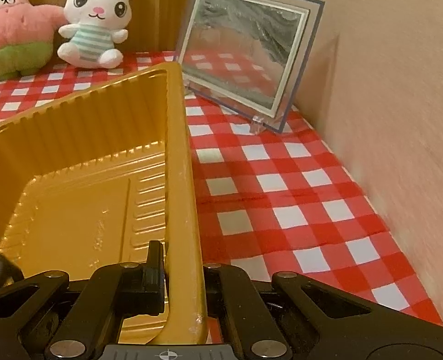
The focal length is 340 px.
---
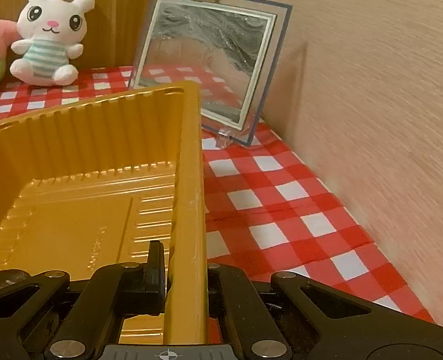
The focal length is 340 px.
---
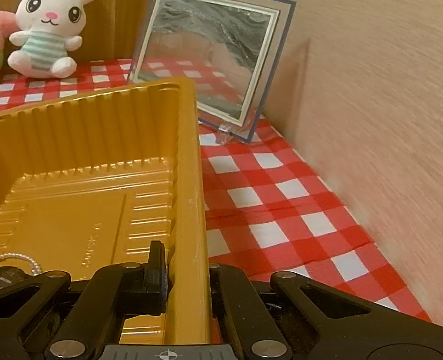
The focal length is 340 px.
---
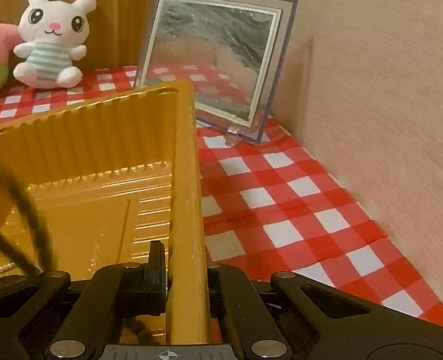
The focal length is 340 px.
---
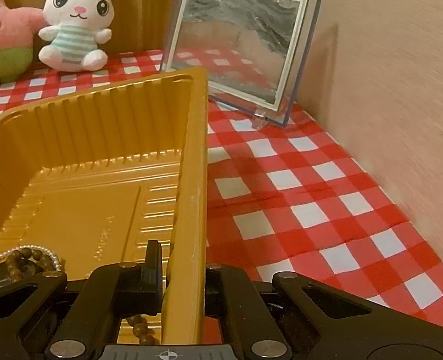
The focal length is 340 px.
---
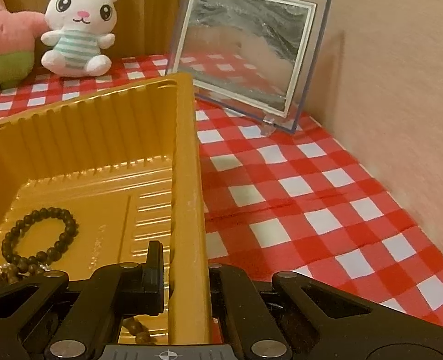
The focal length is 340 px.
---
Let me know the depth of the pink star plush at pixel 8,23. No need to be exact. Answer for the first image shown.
0.45 m

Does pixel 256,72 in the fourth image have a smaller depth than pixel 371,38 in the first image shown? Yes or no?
no

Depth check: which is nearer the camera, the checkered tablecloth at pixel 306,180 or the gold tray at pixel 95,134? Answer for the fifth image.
the gold tray

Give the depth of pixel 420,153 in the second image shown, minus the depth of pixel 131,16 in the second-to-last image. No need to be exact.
-0.33 m

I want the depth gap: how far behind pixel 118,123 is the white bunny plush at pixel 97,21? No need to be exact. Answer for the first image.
0.24 m

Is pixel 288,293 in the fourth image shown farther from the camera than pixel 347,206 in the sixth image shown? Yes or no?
no

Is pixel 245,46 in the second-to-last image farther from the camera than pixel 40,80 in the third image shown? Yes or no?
no

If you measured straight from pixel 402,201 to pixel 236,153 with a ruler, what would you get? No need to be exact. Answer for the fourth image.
0.19 m

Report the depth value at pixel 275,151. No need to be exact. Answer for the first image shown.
0.40 m

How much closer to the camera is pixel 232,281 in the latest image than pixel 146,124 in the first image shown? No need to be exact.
0.19 m

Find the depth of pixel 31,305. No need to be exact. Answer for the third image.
0.06 m

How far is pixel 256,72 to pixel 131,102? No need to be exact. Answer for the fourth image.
0.18 m

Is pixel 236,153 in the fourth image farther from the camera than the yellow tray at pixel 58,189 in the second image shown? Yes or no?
yes

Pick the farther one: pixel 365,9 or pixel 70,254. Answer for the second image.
pixel 365,9

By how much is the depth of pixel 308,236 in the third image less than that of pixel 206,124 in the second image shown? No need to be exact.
0.13 m

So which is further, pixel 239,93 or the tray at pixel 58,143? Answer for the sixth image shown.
pixel 239,93

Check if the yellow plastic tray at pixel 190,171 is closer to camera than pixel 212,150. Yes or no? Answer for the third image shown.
yes

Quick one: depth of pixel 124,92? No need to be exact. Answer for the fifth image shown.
0.26 m

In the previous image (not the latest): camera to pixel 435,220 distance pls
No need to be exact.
0.26 m

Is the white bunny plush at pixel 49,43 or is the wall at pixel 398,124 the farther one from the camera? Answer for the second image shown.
the white bunny plush

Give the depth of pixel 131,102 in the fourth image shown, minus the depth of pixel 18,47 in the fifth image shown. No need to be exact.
-0.21 m

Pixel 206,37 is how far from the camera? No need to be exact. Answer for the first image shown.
0.46 m

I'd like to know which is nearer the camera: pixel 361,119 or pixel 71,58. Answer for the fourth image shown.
pixel 361,119

